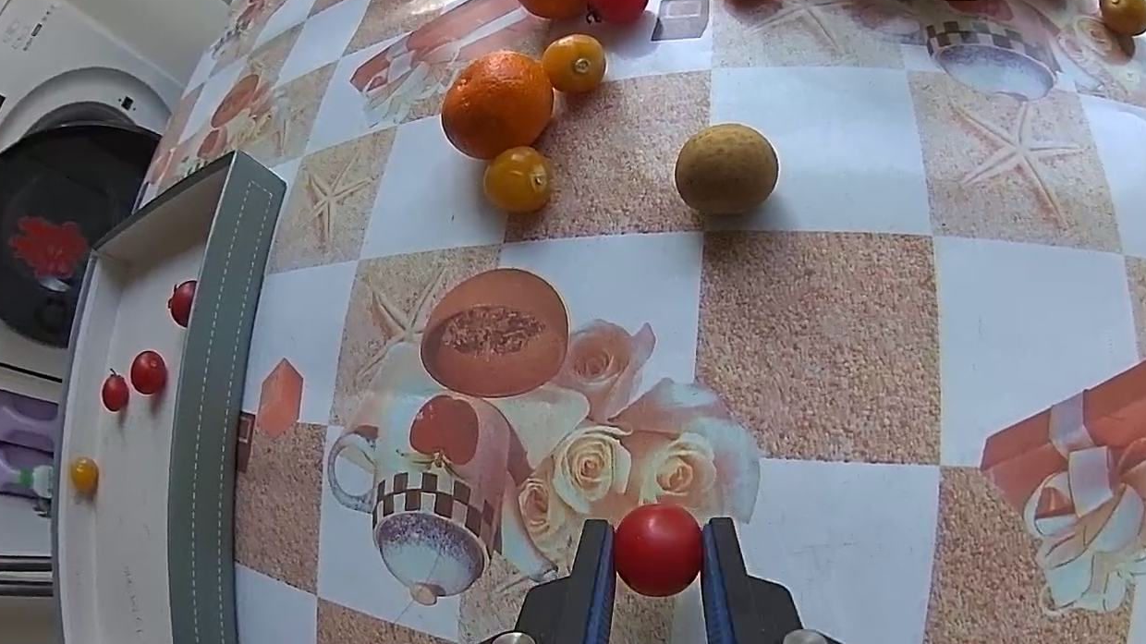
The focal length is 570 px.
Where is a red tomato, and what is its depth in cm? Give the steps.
Location: (655, 546)
Opposite edges: (657, 504), (657, 596)
Apparent span = 596 - 504 = 92 px
Physical span ≈ 2.0 cm
Depth = focal length * physical span / apparent span = 570 * 2.0 / 92 = 12.4 cm
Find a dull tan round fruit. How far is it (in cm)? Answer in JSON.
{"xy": [726, 166], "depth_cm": 13.6}
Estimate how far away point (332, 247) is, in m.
0.20
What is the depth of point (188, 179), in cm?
20.0
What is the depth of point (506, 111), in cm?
15.3
